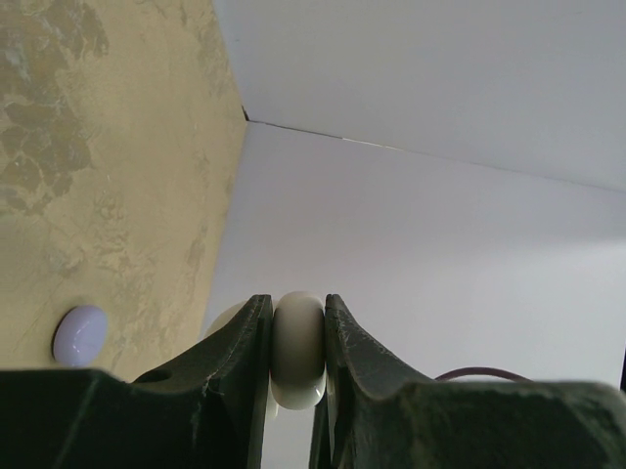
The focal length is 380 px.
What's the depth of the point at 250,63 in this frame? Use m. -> 0.63 m
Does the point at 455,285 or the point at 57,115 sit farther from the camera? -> The point at 455,285
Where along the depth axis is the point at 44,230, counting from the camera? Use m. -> 0.25 m
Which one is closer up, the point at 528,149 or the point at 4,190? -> The point at 4,190
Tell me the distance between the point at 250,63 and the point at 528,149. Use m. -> 0.56 m
